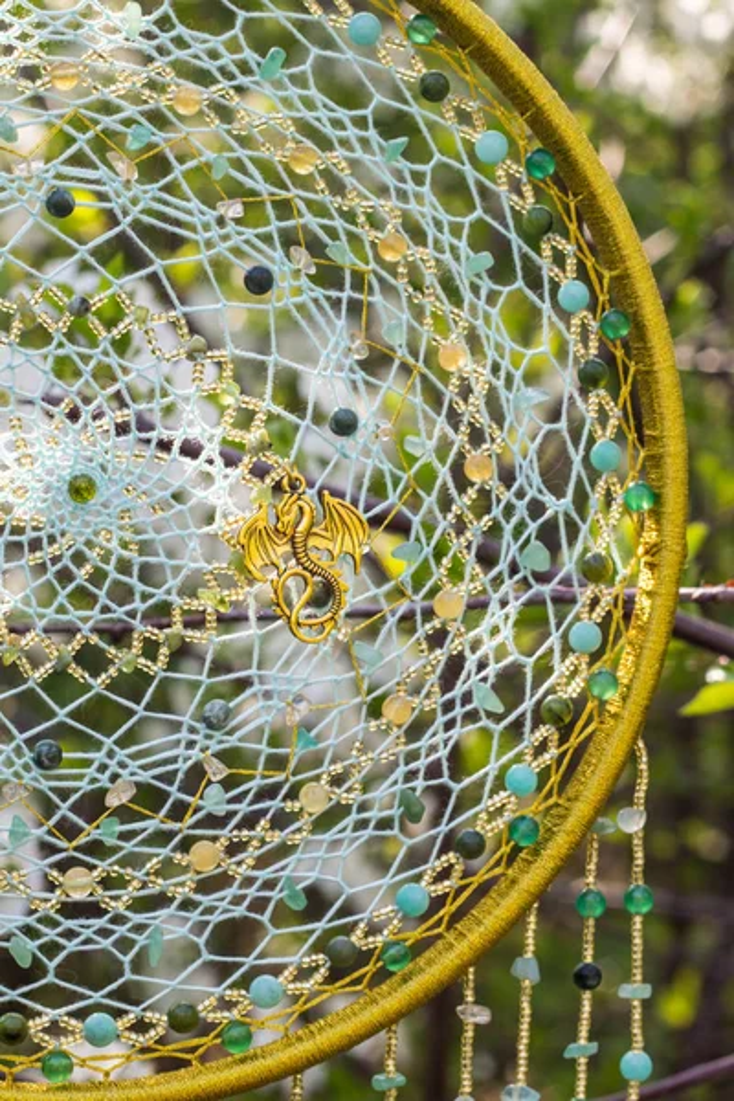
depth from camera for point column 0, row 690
47.5 centimeters from the camera.
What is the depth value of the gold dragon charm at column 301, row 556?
Estimated at 46.5 centimeters.
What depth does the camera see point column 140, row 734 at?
About 47.7 centimeters.
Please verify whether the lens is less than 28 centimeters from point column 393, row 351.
no
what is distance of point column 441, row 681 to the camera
Looks like 49.0 centimeters.
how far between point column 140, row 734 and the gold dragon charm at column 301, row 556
About 5.4 centimeters.
